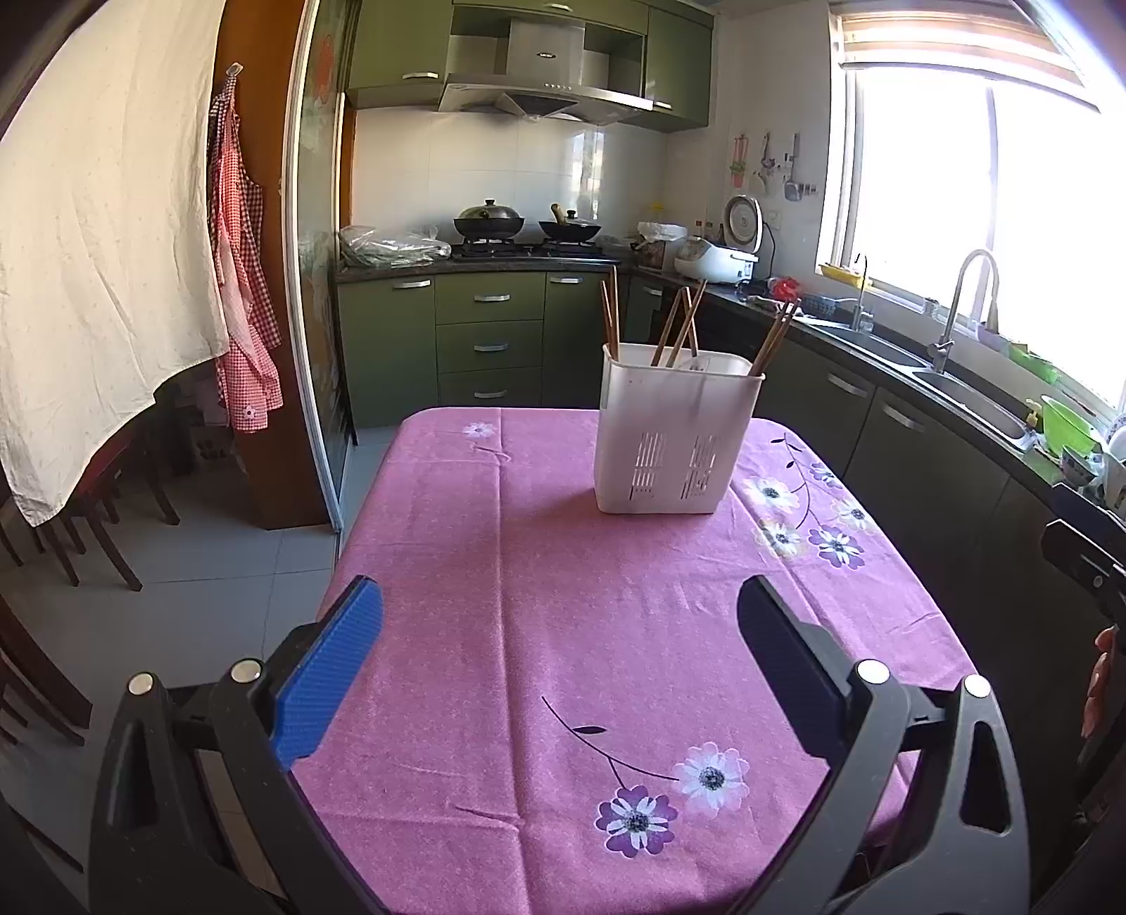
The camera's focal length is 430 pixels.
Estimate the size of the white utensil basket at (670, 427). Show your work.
Real size ≈ 16.4 cm
Edges: (672, 513), (684, 349)
Apparent size = √((684 - 672)² + (513 - 349)²) = 164 px
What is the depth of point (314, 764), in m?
0.190
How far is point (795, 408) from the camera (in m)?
1.081
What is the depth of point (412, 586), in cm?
33.3
